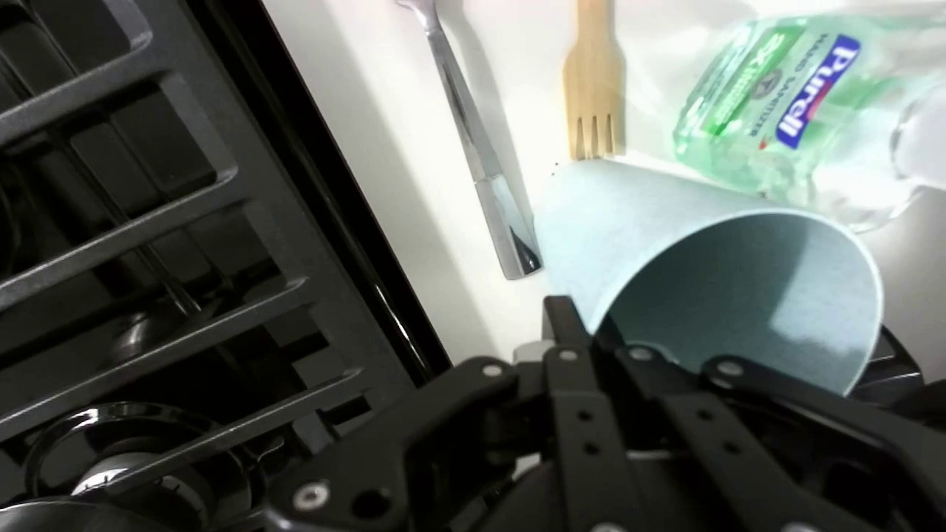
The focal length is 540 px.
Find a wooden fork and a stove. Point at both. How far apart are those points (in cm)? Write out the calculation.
Wooden fork: at (596, 88), depth ≈ 24.4 cm
Stove: at (325, 176), depth ≈ 24.6 cm
Gap across the image ≈ 12.8 cm
Depth gap = 24.6 - 24.4 = 0.2 cm
Total distance = sqrt(gap across the image^2 + depth gap^2) = sqrt(12.8^2 + 0.2^2) = 12.8 cm
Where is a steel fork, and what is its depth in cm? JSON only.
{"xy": [466, 125], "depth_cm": 24.0}
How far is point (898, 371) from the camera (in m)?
0.273
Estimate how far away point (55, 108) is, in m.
0.188
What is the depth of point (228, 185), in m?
0.208
